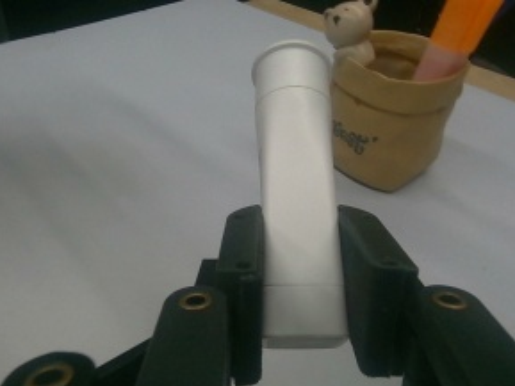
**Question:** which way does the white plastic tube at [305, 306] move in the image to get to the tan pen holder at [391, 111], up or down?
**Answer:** Up.

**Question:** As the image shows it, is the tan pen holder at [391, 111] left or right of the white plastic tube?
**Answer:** Right.

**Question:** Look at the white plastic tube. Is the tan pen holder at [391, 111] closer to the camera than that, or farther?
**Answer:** Farther.

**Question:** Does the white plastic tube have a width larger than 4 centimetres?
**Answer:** Nope.

